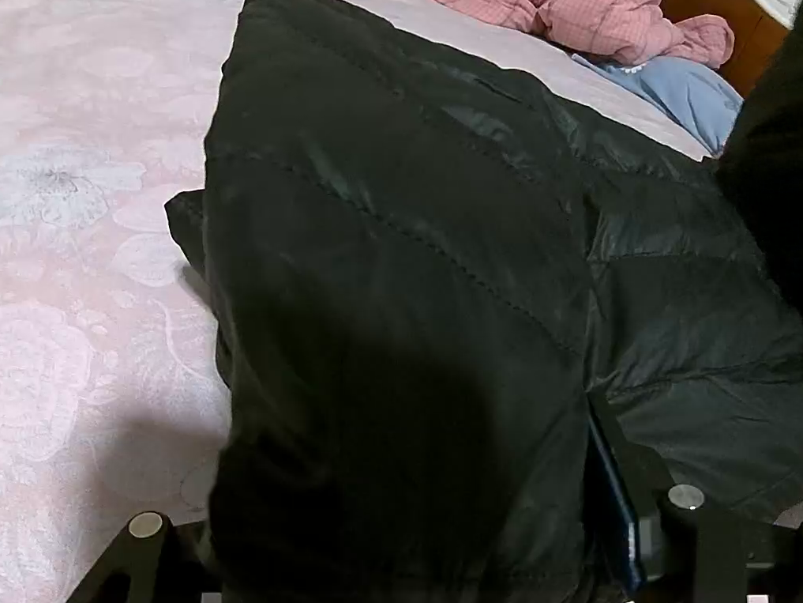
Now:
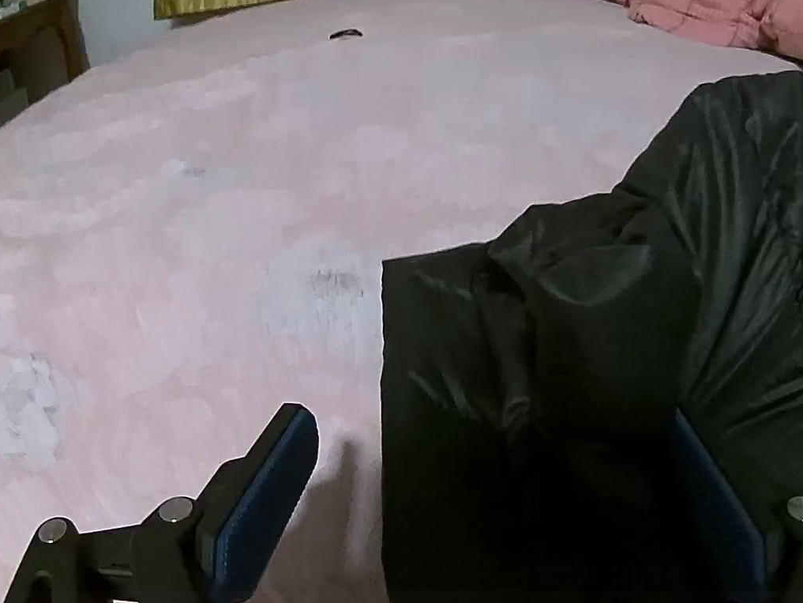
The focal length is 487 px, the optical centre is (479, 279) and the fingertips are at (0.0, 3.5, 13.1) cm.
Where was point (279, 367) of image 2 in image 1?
out of view
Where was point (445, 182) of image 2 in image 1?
[177, 102]
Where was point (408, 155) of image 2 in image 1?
[150, 75]
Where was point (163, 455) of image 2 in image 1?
out of view
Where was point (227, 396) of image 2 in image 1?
out of view
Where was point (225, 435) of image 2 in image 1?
out of view
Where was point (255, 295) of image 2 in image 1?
out of view
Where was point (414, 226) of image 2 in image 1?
[137, 136]
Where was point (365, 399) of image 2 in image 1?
[59, 283]
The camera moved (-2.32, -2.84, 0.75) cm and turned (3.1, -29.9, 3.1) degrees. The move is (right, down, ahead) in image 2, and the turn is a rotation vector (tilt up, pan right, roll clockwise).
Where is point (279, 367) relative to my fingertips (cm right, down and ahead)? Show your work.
In image 1: out of view, so can't triangulate
Depth ≈ 18.4 cm
Right of the camera ≈ -8.2 cm
Down from the camera ≈ 3.6 cm
From the fingertips = (right, down, depth) − fingertips = (-8.2, 3.6, 18.4) − (0.0, 3.5, 13.1) = (-8.2, 0.1, 5.3) cm
Between the fingers? no
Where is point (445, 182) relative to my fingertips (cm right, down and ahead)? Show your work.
In image 1: (177, 102)
Lens distortion: too large to triangulate
Depth ≈ 30.5 cm
Right of the camera = (x − centre x) × depth / focal length = (445 − 479) × 30.5 / 487 = -2.1 cm
Down from the camera = (y − centre y) × depth / focal length = (182 − 279) × 30.5 / 487 = -6.1 cm
From the fingertips = (right, down, depth) − fingertips = (-2.1, -6.1, 30.5) − (0.0, 3.5, 13.1) = (-2.1, -9.6, 17.4) cm
Between the fingers? no
